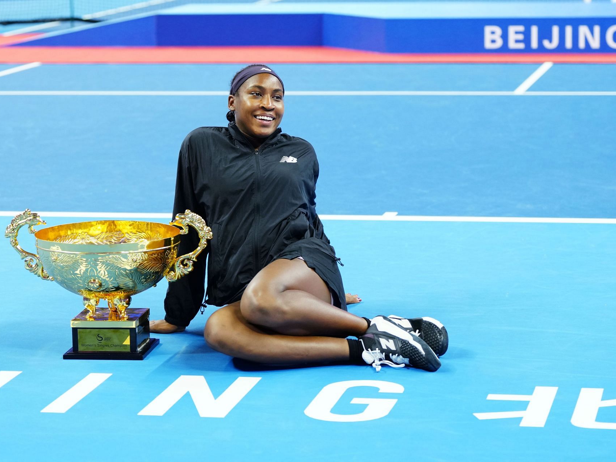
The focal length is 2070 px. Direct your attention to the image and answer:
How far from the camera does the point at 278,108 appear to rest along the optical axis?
8.53 meters

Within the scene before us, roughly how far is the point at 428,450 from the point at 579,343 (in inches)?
82.7

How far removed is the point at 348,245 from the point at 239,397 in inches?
170

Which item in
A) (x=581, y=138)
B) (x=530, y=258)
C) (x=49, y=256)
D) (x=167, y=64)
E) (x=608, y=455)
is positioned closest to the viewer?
(x=608, y=455)

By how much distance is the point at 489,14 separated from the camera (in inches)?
1139

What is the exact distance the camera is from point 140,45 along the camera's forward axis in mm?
32967

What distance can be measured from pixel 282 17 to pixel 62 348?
2397 centimetres

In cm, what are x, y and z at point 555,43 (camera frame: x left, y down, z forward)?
(-335, -253, 2791)

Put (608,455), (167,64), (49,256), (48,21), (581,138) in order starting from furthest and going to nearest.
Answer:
(48,21) > (167,64) > (581,138) > (49,256) > (608,455)

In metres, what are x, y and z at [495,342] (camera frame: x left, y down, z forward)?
(-0.77, 0.46, 8.45)

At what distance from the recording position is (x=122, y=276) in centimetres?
793

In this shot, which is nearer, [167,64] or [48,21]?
[167,64]

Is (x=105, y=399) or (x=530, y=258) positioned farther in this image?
(x=530, y=258)

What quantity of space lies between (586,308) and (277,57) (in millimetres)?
19998

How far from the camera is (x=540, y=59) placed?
27330 millimetres

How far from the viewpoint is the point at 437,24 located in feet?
94.0

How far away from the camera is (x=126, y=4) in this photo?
46.7 metres

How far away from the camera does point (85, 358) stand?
26.8 ft

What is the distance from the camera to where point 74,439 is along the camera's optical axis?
663 cm

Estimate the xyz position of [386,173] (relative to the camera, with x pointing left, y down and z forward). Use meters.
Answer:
(-0.59, -0.44, 15.60)

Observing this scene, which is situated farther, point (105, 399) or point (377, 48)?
point (377, 48)

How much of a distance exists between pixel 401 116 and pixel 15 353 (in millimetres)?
11672

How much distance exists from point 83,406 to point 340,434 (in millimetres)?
1037
